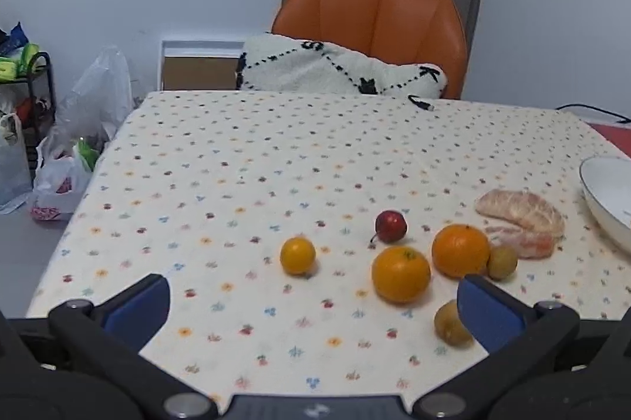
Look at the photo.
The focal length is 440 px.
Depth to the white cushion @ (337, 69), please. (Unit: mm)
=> Approximately 967 mm.
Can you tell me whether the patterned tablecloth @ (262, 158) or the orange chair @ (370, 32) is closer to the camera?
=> The patterned tablecloth.
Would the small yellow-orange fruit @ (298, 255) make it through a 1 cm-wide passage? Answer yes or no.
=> No.
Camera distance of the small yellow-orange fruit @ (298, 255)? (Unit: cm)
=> Approximately 29.2 cm.
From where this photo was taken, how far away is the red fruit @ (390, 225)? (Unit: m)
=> Approximately 0.333 m.
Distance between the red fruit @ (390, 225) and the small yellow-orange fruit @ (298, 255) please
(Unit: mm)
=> Approximately 82 mm.
